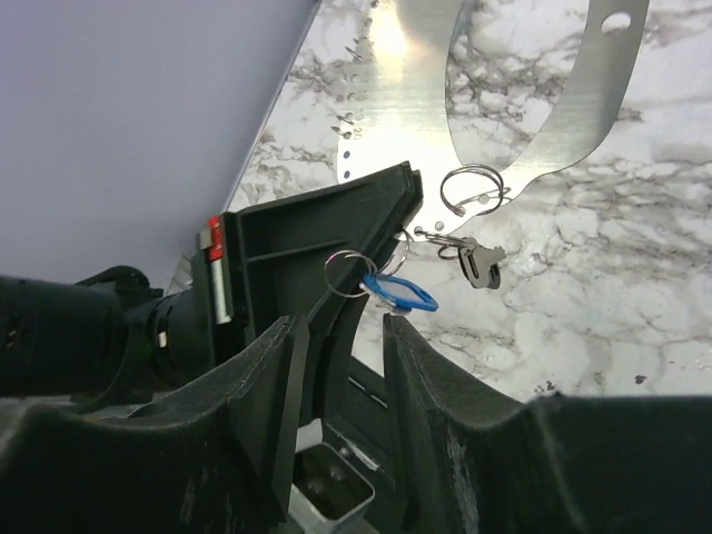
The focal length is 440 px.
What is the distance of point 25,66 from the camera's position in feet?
1.776

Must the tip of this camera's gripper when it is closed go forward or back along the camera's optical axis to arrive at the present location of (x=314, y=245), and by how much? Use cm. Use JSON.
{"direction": "forward", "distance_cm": 3.6}

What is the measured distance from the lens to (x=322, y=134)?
68.0 centimetres

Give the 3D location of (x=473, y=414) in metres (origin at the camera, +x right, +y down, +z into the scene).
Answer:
(0.018, 0.022, 0.067)

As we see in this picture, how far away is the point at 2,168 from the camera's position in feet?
1.852

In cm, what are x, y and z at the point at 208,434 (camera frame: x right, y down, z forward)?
(-2.2, 2.4, 6.4)

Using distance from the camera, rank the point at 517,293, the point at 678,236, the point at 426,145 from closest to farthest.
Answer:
the point at 426,145, the point at 678,236, the point at 517,293

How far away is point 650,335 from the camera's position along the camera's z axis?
40.1cm

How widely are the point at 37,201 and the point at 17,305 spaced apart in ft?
1.756

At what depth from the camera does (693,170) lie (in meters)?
0.407

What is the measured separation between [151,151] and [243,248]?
1.985ft

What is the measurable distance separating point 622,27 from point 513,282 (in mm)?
355

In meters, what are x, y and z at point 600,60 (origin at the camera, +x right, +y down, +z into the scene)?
(0.083, -0.072, 0.148)

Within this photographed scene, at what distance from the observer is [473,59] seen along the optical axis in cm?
55.8

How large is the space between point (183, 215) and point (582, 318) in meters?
0.658

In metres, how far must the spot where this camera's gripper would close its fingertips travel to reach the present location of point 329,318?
0.037

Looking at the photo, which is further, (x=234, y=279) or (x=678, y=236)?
(x=678, y=236)

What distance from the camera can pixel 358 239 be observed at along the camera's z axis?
178 mm

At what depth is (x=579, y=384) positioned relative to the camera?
42.5cm

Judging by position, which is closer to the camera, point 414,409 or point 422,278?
point 414,409

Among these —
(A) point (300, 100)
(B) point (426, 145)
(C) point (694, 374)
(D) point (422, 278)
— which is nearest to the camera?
(B) point (426, 145)

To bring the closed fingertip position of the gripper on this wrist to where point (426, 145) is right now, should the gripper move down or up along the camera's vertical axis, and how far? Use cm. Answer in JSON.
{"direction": "up", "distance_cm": 7.1}

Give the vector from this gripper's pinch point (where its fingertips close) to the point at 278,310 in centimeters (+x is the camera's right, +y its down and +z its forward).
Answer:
(-3.1, -0.1, 4.8)

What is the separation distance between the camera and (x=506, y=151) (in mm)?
511

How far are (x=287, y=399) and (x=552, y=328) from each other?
392 millimetres

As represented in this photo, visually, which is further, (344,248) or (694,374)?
(694,374)

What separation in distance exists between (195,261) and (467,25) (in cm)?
54.0
